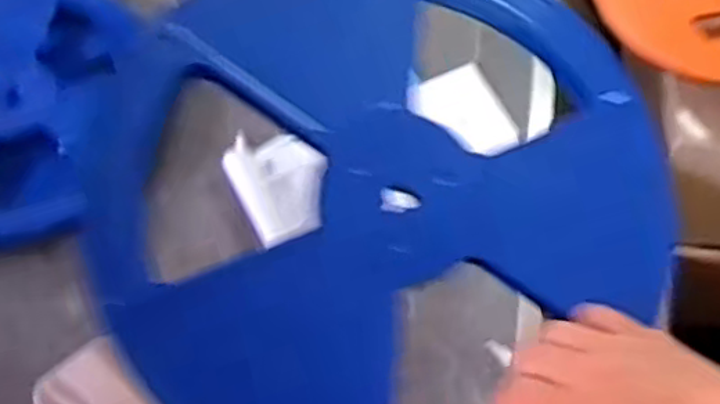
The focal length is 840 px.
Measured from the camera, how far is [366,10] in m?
0.494

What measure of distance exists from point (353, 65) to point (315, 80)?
2.4 cm

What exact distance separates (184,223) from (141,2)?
1.066 feet

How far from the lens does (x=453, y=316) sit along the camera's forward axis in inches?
34.56

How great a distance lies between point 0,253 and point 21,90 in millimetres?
178

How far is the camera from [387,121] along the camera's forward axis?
0.491 meters

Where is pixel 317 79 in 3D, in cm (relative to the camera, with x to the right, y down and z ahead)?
(-2.3, -7.0, 49.0)

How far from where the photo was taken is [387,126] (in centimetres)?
49.1

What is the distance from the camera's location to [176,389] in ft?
1.426

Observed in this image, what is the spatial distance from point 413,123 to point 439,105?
47.7 centimetres

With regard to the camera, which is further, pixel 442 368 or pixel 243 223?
pixel 243 223

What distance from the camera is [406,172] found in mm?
487

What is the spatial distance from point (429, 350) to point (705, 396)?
0.483 metres

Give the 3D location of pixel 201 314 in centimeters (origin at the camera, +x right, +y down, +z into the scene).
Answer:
(-7.8, 5.7, 44.4)

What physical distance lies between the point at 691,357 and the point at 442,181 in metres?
0.170

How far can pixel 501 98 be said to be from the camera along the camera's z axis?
0.989 meters

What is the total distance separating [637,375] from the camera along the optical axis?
403 millimetres

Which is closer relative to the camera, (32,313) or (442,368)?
(442,368)

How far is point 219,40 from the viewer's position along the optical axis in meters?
0.483

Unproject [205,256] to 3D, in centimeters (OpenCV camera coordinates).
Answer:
(-15.6, 5.7, 90.9)
